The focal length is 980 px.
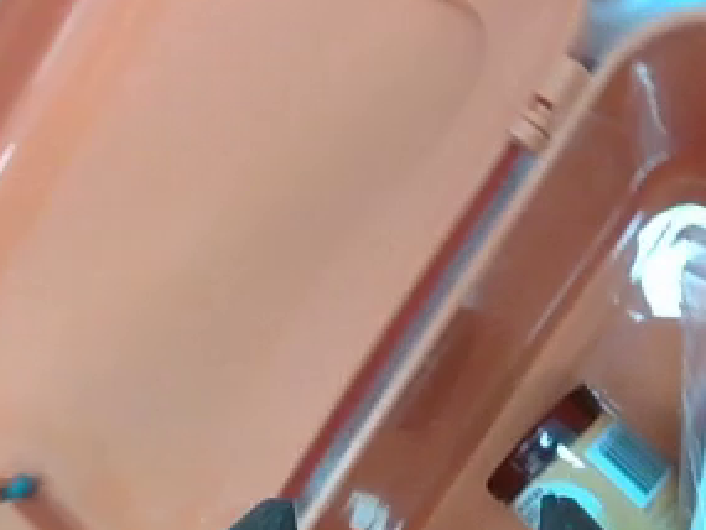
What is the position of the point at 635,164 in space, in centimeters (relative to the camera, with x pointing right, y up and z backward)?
(8.5, 3.0, -29.2)

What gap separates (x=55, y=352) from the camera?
28.0 cm

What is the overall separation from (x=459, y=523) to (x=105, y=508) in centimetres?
11.9

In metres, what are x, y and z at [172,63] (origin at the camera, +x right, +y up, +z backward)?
(-0.048, 0.054, -0.279)

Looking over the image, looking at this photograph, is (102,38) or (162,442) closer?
(162,442)

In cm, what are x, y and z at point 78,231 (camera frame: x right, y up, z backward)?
(-7.6, 0.8, -28.4)

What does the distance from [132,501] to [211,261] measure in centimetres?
6.6

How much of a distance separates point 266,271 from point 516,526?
0.129 meters

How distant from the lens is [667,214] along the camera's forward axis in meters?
0.310

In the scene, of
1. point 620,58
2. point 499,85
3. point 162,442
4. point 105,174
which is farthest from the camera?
point 105,174

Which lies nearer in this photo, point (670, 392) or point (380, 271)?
point (380, 271)

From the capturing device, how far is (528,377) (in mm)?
317

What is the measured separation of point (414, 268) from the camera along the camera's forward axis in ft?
0.727

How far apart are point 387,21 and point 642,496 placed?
14.5cm

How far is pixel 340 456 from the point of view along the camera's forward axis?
219mm

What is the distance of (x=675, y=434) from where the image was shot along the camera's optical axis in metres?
0.299

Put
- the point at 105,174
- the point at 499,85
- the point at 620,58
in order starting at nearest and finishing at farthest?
the point at 620,58, the point at 499,85, the point at 105,174

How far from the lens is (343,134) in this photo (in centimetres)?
25.1

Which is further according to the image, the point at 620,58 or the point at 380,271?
the point at 380,271

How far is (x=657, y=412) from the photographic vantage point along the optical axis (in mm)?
303

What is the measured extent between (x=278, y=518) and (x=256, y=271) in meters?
0.126

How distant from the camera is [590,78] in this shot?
20.1 cm

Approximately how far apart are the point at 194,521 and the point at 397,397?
0.230ft
